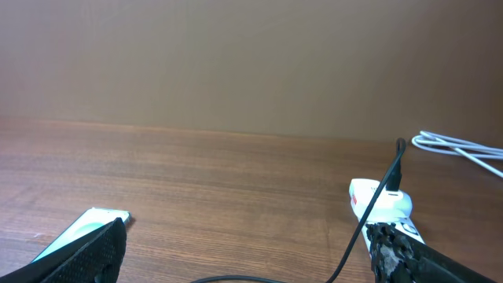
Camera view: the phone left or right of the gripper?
left
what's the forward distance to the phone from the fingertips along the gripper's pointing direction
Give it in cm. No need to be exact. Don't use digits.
twenty centimetres
